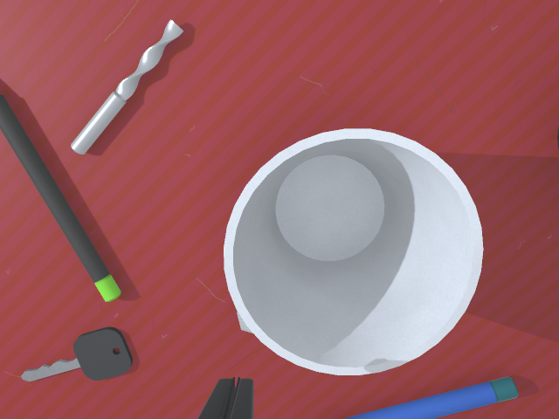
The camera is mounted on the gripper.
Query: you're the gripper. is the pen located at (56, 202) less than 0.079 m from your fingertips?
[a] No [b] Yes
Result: a
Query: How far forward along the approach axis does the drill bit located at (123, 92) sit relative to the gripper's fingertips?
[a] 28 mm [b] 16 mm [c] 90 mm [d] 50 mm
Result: c
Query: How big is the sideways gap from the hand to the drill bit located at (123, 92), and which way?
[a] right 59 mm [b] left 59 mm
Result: b
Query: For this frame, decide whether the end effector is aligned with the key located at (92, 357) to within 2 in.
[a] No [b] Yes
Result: a
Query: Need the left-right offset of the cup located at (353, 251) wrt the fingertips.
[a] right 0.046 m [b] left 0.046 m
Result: a
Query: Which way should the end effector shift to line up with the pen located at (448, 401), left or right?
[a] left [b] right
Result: b
